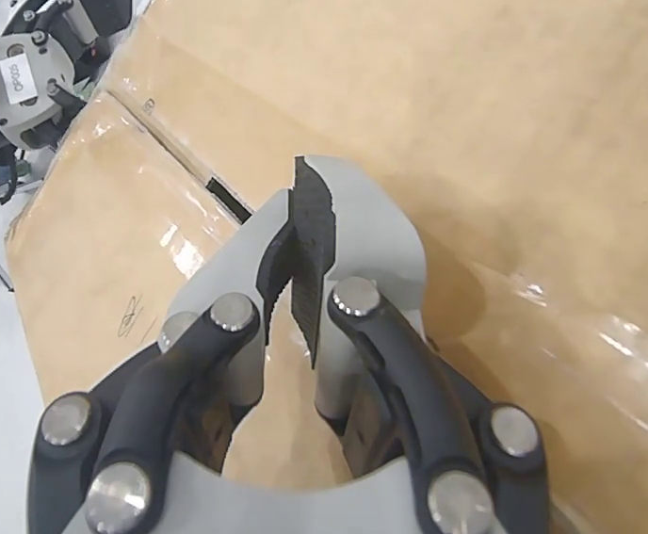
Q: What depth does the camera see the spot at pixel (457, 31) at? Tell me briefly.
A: Looks like 4.6 inches.
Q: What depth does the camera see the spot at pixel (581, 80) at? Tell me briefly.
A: Looks like 3.9 inches.
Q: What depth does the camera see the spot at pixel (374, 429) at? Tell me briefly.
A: Looks like 3.3 inches.
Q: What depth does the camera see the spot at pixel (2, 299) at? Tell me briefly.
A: Looks like 80.1 inches.
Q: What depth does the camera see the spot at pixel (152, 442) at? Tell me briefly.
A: Looks like 2.6 inches.
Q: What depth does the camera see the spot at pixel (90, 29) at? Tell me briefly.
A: Looks like 11.9 inches.
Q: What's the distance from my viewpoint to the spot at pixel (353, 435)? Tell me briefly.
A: About 3.7 inches.
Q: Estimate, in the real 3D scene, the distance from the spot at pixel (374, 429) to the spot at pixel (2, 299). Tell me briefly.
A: Somewhere around 97.1 inches.
